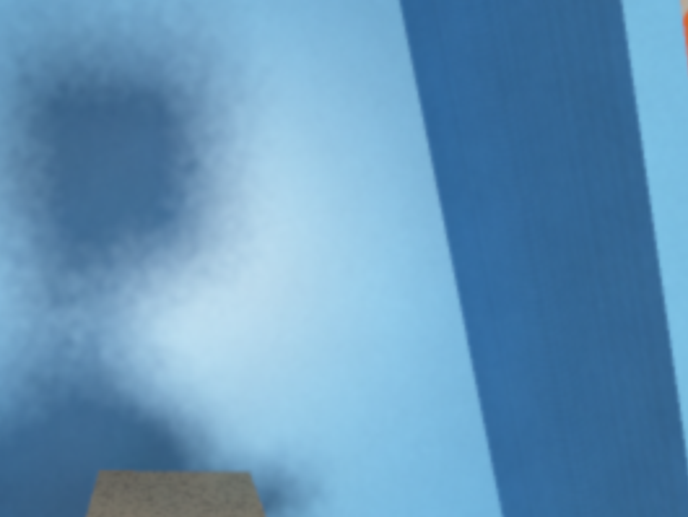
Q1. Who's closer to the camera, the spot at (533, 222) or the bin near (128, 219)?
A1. The spot at (533, 222)

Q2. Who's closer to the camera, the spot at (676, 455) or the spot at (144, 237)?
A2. The spot at (676, 455)

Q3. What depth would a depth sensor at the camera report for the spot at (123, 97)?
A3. 0.167 metres

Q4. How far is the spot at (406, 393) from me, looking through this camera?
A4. 0.186 metres

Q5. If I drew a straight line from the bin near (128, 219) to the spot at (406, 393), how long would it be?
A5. 0.081 metres

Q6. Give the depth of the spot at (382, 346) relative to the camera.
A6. 0.184 metres

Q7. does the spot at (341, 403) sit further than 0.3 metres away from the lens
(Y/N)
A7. N

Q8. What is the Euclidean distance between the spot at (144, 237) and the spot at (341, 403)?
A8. 0.064 metres

